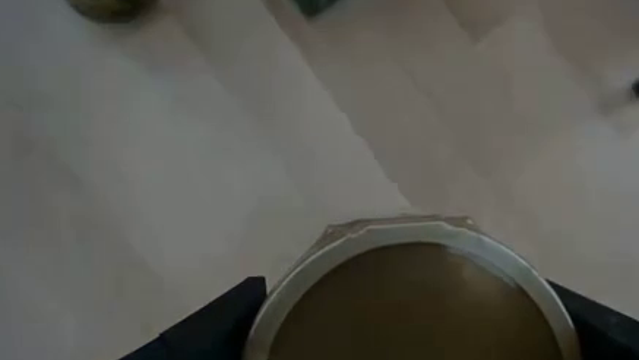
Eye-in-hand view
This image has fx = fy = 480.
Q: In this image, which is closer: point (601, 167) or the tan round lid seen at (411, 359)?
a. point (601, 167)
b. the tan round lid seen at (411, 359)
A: b. the tan round lid seen at (411, 359)
